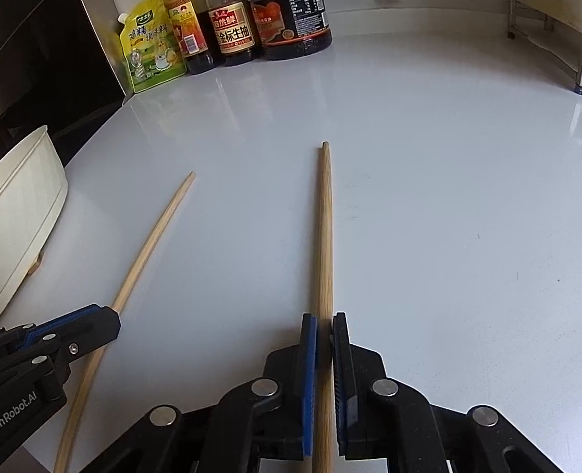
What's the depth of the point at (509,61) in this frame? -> 27.4 cm
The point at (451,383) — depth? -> 10.2 cm
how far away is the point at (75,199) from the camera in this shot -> 29.3 cm
